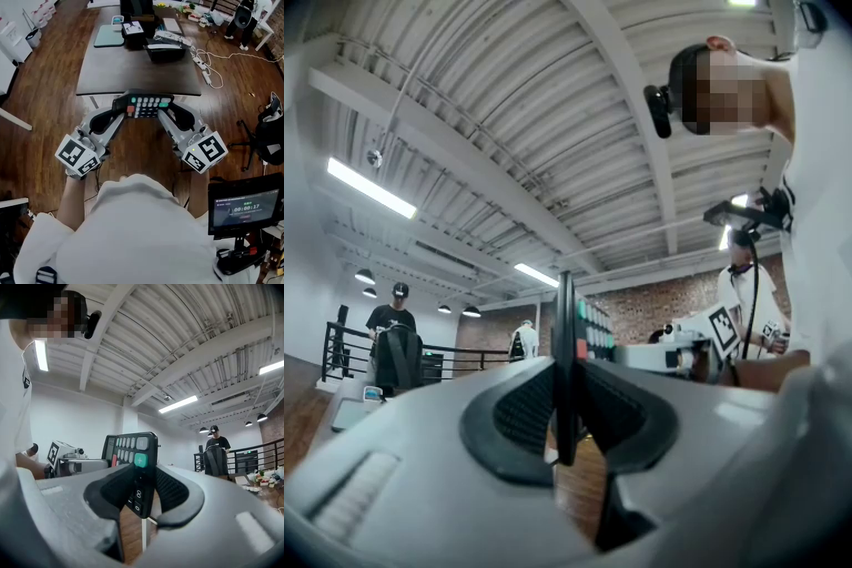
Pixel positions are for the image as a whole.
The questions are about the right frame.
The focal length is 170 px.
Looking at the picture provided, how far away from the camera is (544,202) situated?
84.55 inches

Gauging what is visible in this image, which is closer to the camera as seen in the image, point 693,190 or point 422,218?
point 693,190

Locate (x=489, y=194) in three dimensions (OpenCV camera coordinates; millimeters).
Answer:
(-838, -961, 1553)

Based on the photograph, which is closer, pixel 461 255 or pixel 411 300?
pixel 461 255

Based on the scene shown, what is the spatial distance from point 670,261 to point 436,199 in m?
4.133

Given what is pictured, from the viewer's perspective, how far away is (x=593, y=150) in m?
1.452

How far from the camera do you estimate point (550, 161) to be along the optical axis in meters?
1.573

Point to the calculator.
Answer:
(566, 332)

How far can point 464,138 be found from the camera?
3.755 ft

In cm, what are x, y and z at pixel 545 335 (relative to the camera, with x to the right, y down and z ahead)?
(-60.4, 139.4, 437.8)

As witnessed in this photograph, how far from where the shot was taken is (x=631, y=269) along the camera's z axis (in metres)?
3.460

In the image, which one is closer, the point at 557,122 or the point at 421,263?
the point at 557,122

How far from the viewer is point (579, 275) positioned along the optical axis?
4.291 m

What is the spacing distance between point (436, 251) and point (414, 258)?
138.4 centimetres

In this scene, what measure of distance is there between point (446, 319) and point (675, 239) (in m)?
7.151

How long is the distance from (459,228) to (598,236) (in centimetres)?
250.2

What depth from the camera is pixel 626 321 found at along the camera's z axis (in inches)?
134.77

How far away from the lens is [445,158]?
1.055 metres
